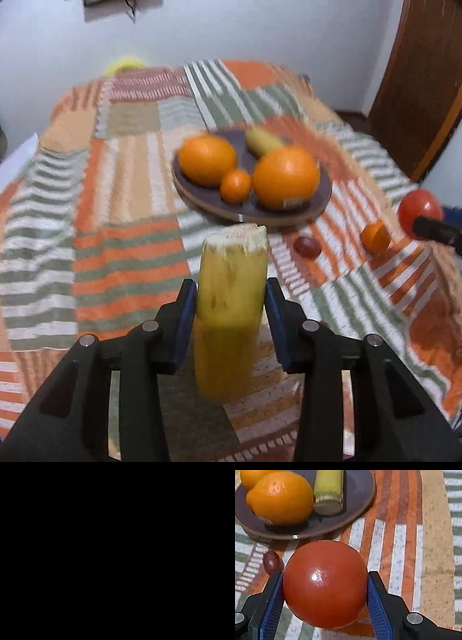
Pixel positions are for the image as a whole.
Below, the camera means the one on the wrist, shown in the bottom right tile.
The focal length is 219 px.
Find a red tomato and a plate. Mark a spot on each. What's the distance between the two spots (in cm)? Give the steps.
Red tomato: at (325, 583), depth ≈ 9.8 cm
Plate: at (358, 481), depth ≈ 28.8 cm
Offset across the image ≈ 9.7 cm
Depth offset = 28.8 - 9.8 = 19.0 cm
Total distance = √(offset across the image² + depth offset²) = √(9.7² + 19.0²) = 21.3 cm
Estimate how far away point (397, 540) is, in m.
0.219
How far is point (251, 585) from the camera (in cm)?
21.4
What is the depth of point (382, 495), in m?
0.261
